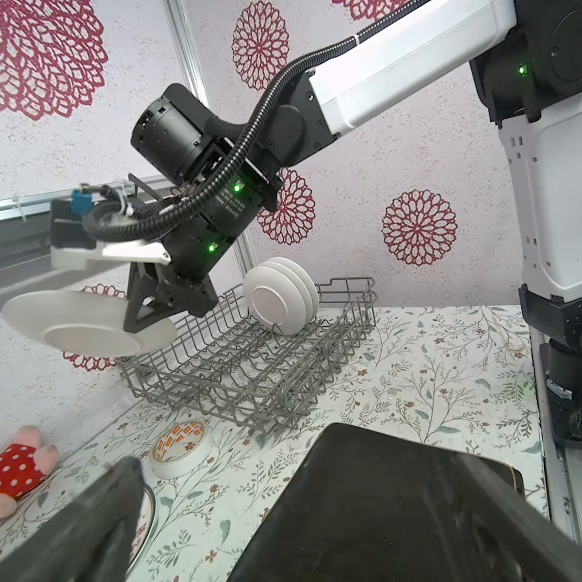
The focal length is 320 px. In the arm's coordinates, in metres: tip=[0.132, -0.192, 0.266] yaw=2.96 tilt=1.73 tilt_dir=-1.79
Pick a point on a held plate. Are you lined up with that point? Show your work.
Held plate: at (90, 328)
Spot straight below the gripper: below the image
Gap right in the image ≈ -0.231 m
Gap up in the image ≈ 0.252 m
Image right, in the arm's axes = (cos(yaw), sin(yaw)) = (cos(2.96), sin(2.96)) = (-0.984, 0.181)
Image up, in the arm's axes = (-sin(yaw), cos(yaw)) = (-0.181, -0.984)
Move = gap right × image right + gap up × image up = -0.231 × (-0.984, 0.181) + 0.252 × (-0.181, -0.984) = (0.182, -0.290) m
Target = tip + move = (0.132, -0.192) + (0.182, -0.290) = (0.314, -0.482) m
Length of the move = √(0.182² + (-0.290)²) = 0.342 m
Lined up (within 0.02 m)? 0.342 ≥ 0.02, so no
